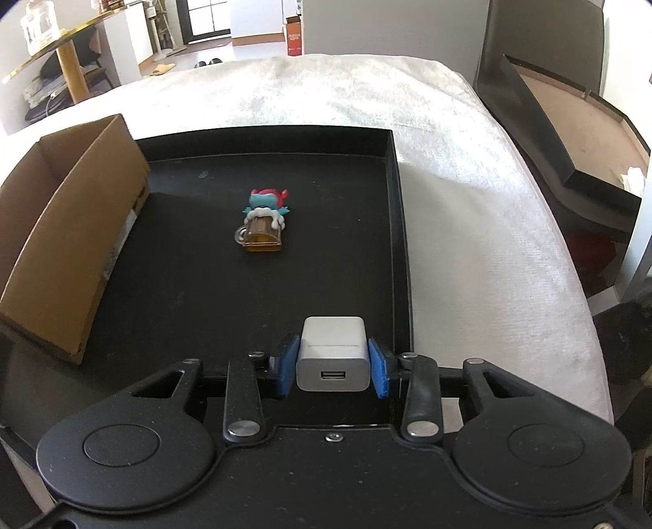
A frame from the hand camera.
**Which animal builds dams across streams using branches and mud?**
The beaver.

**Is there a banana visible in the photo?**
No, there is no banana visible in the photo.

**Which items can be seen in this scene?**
The scene includes a black tray, a cardboard box, a small colorful figurine, a white charger, a light-colored cloth and a black gripper.

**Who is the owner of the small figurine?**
The photo cannot tell.

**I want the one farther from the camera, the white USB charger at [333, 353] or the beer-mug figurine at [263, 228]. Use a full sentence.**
Of the white USB charger at [333, 353] and the beer-mug figurine at [263, 228], the more distant from the viewpoint is the beer-mug figurine.

